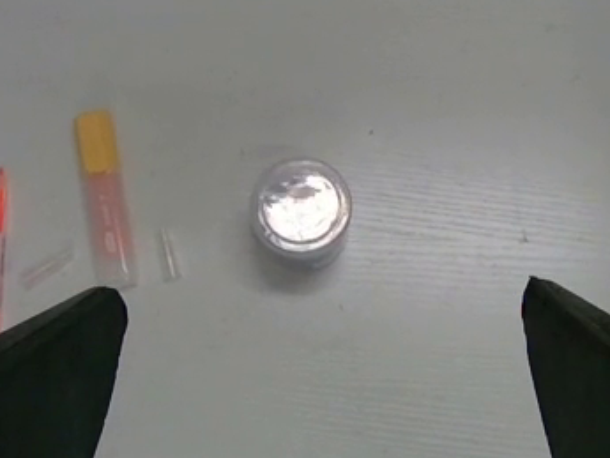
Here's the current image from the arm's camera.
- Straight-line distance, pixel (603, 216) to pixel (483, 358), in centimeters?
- About 13 centimeters apart.
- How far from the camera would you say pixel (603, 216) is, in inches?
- Its depth is about 18 inches.
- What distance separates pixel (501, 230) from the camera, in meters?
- It's 0.45 meters away.
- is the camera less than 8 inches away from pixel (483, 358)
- Nope.
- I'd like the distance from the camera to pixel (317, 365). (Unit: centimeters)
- Around 43 centimeters.
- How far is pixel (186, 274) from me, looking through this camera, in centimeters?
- The depth is 45 centimeters.
